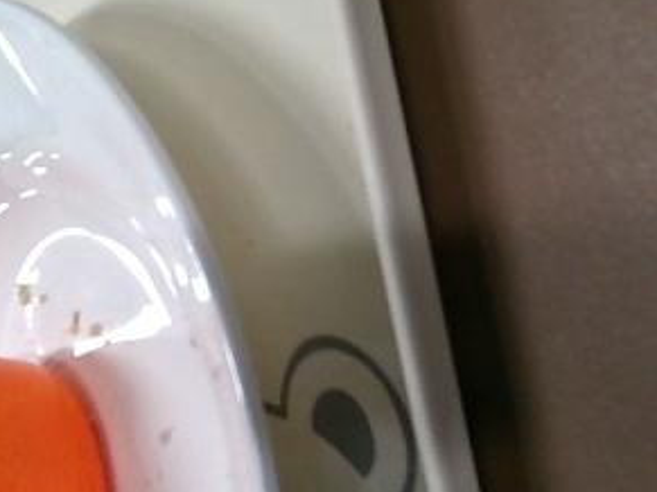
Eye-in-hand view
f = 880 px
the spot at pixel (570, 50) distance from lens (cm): 11.4
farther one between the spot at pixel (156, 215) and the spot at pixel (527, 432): spot at pixel (156, 215)
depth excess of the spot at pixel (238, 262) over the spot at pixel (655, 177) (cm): 6.6
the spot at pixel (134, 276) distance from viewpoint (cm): 18.9
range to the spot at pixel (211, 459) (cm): 17.4
